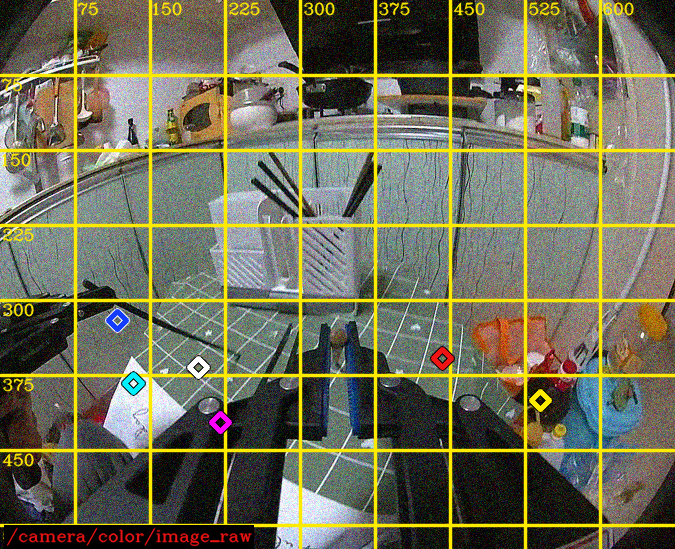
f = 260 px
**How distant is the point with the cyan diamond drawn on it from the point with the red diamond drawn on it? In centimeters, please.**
About 44.7 centimeters.

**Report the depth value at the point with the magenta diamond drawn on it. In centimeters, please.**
I'd say 6.1 centimeters.

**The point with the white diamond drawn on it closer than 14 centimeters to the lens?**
No

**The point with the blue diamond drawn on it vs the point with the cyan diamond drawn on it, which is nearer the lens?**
The point with the cyan diamond drawn on it is the nearer one.

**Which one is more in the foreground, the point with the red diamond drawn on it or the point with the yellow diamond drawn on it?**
The point with the red diamond drawn on it, I think.

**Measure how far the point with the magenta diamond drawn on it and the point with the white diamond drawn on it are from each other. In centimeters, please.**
Roughly 31.2 centimeters in a straight line.

